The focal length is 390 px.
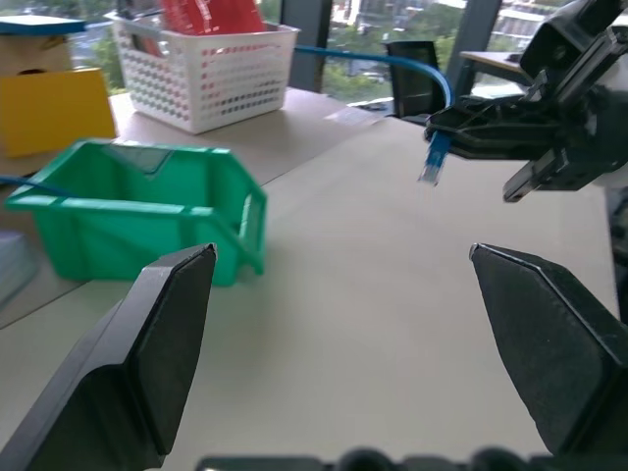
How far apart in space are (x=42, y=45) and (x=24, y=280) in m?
0.213

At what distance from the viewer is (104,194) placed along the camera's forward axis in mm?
336

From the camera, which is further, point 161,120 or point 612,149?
point 161,120

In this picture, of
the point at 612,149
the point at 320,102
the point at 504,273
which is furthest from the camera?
the point at 320,102

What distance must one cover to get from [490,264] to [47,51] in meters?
0.413

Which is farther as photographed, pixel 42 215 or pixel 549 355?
pixel 42 215

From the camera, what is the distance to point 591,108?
208mm

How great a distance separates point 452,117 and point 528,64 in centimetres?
8.9

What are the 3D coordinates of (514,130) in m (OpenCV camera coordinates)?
(0.113, -0.060, 0.215)

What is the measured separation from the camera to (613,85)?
21.0 centimetres

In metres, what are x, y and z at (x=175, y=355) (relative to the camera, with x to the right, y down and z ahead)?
(-0.027, 0.023, 0.074)

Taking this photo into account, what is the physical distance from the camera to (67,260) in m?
0.277

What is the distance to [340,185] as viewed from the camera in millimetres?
483

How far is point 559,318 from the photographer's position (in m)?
0.071

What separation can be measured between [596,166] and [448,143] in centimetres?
8.2

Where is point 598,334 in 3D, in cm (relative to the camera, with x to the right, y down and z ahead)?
(4.7, 1.6, 6.3)

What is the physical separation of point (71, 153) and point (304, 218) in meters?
0.217

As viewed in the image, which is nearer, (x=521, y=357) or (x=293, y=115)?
(x=521, y=357)

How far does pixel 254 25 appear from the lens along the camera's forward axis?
593 millimetres

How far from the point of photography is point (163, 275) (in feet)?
0.252

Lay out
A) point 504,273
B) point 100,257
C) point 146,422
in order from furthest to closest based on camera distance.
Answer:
1. point 100,257
2. point 504,273
3. point 146,422

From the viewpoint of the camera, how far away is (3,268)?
256 mm

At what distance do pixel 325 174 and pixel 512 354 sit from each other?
0.434 metres
